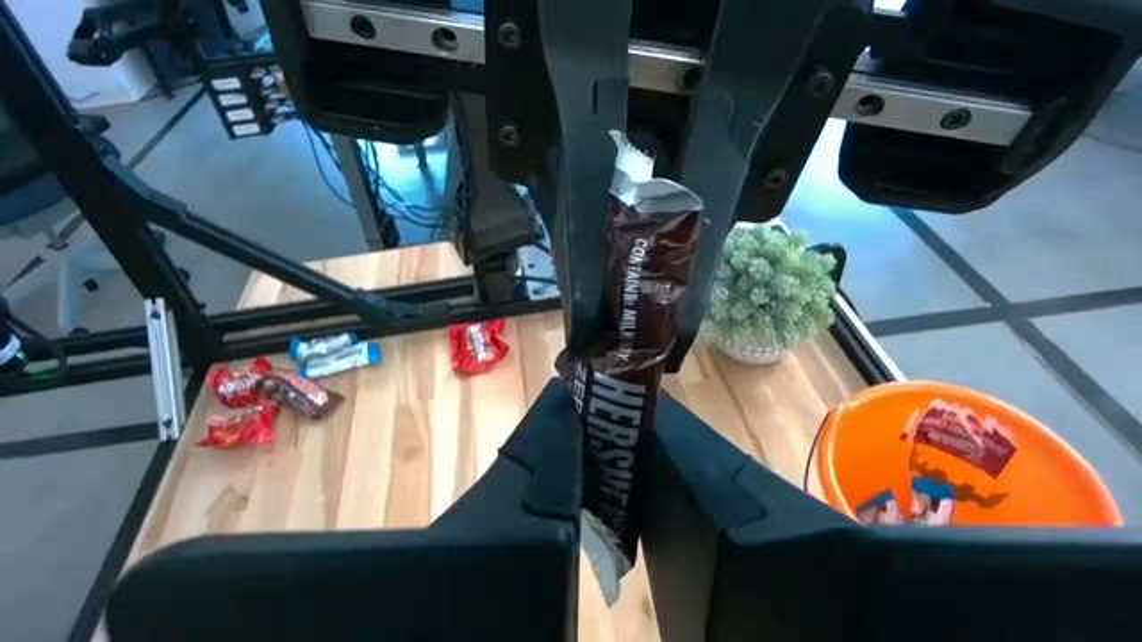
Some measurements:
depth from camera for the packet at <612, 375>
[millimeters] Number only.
85
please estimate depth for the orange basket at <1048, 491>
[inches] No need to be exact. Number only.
15
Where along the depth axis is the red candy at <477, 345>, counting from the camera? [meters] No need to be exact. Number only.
0.67
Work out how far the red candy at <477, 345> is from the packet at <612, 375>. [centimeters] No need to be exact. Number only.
60
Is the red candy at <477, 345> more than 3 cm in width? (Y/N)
Y
